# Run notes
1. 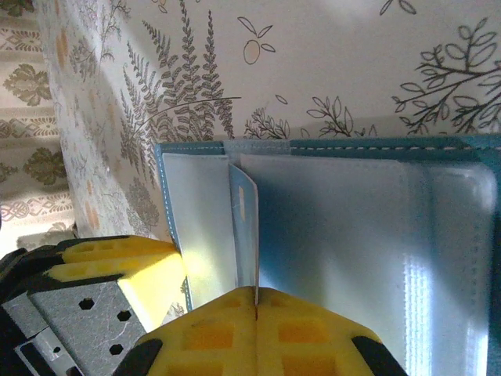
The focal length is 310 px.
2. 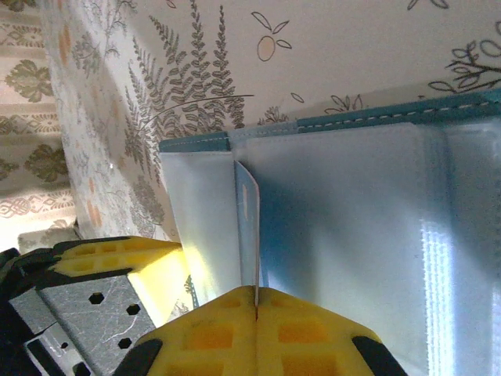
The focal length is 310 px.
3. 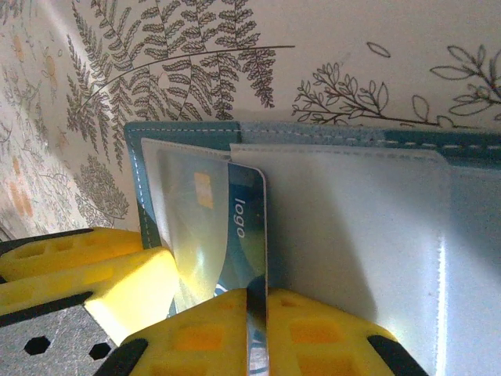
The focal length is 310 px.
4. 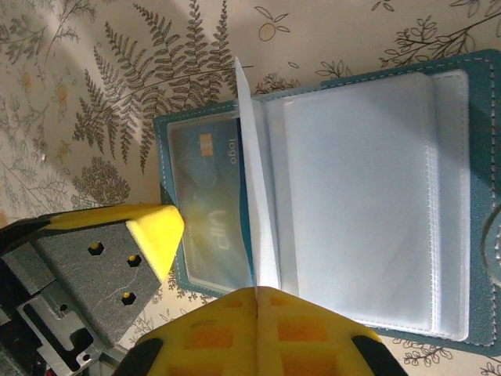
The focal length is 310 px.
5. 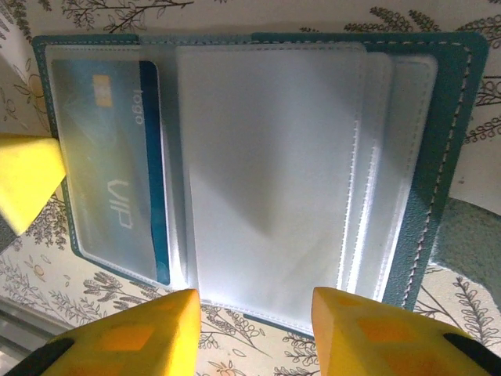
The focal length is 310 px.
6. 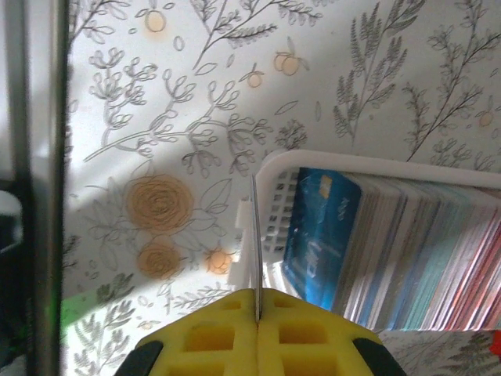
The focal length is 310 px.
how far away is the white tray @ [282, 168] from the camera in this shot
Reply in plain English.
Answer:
Roughly 13.8 cm from the viewpoint.
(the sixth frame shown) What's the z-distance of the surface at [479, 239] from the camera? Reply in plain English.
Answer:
15.3 cm.
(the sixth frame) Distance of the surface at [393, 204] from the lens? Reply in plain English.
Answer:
The camera is 13.7 cm from the surface at [393, 204].
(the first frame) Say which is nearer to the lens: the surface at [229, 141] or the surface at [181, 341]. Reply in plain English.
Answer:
Pretty sure it's the surface at [181, 341].
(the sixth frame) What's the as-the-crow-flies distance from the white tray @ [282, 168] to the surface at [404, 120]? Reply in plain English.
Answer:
The distance is about 9.5 cm.
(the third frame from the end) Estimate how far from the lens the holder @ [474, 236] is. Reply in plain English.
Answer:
The depth is 10.2 cm.
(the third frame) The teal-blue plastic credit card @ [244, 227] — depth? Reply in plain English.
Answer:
8.9 cm or so.
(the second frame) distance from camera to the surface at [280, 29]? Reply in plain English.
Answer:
The camera is 9.4 cm from the surface at [280, 29].
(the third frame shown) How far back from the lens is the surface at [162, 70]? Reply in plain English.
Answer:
Somewhere near 11.2 cm.
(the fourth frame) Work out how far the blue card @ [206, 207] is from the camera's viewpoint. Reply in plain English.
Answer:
Close to 15.9 cm.
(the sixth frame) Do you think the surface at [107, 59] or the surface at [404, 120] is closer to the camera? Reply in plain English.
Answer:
The surface at [107, 59] is nearer.
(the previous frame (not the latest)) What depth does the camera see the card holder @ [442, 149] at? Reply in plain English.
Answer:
8.1 cm from the camera.
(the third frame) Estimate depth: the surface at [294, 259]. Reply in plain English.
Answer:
Approximately 8.5 cm.
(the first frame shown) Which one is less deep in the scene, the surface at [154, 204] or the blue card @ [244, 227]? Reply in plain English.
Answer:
the blue card @ [244, 227]
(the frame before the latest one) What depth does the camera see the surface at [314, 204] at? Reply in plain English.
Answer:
The camera is 9.5 cm from the surface at [314, 204].
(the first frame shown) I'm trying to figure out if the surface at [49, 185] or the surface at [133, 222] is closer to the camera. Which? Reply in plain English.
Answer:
That's the surface at [133, 222].
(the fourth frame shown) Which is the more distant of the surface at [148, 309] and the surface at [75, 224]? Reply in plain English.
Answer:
The surface at [148, 309] is more distant.
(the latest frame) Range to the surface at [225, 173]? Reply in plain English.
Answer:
The surface at [225, 173] sits about 17.9 cm away.
